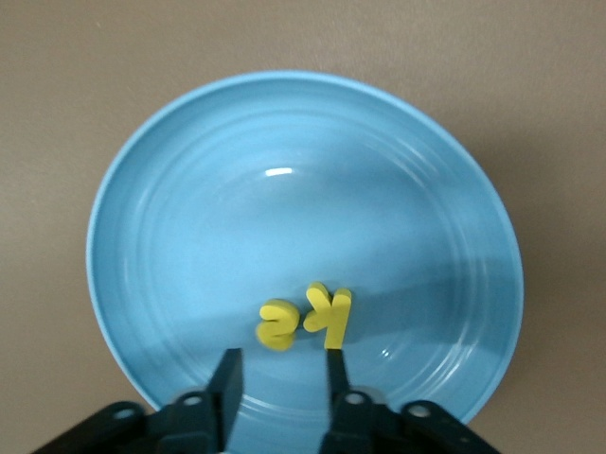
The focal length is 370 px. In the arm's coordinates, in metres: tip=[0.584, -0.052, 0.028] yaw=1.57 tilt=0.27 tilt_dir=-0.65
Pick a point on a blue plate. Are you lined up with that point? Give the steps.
Blue plate: pixel (285, 189)
Spot straight below the gripper: (292, 340)
Error right in the picture ≈ -0.002 m
Error up in the picture ≈ 0.076 m
Picture right, in the arm's axes = (cos(yaw), sin(yaw)) = (cos(1.57), sin(1.57)) = (0.001, 1.000)
Picture up, in the arm's axes = (-sin(yaw), cos(yaw)) = (-1.000, 0.001)
Move = error right × picture right + error up × picture up = -0.002 × (0.001, 1.000) + 0.076 × (-1.000, 0.001) = (-0.076, -0.002) m
Goal = tip + move = (0.584, -0.052) + (-0.076, -0.002) = (0.508, -0.054) m
Distance to move = √((-0.076)² + (-0.002)²) = 0.076 m
Lined up (within 0.02 m)? 0.076 ≥ 0.02, so no
